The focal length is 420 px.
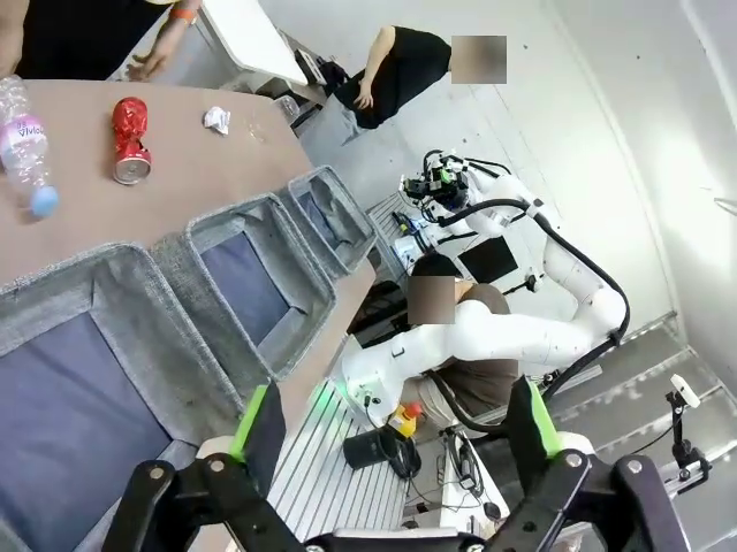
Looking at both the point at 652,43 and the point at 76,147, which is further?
the point at 652,43

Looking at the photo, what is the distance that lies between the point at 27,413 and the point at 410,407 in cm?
99.6

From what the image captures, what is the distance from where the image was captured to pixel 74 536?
230 millimetres

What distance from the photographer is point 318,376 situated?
2.278 ft

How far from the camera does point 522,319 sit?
0.931m

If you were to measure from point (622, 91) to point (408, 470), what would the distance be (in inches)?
128.83

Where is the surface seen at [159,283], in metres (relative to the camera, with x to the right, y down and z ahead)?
(-0.203, 0.001, 0.364)

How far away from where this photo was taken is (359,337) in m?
2.314

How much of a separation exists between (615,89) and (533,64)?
2.424 ft

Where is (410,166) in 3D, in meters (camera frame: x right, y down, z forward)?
(0.329, -1.002, 3.516)

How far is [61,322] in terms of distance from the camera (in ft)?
1.040

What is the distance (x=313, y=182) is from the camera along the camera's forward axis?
39.33 inches

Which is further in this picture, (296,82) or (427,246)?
(427,246)

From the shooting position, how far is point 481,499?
3.993 ft

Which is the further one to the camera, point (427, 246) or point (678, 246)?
point (678, 246)

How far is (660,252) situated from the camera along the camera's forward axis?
3266 mm

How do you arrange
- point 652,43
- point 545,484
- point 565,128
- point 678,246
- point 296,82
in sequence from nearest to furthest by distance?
point 545,484
point 296,82
point 652,43
point 678,246
point 565,128

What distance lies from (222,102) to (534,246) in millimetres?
3223

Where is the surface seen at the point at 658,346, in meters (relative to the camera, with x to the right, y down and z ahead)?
(2.665, 0.605, 3.239)

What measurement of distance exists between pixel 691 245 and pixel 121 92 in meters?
3.593

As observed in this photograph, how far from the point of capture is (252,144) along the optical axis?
0.857m

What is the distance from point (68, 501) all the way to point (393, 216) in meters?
2.325

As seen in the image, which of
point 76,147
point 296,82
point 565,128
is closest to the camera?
point 76,147
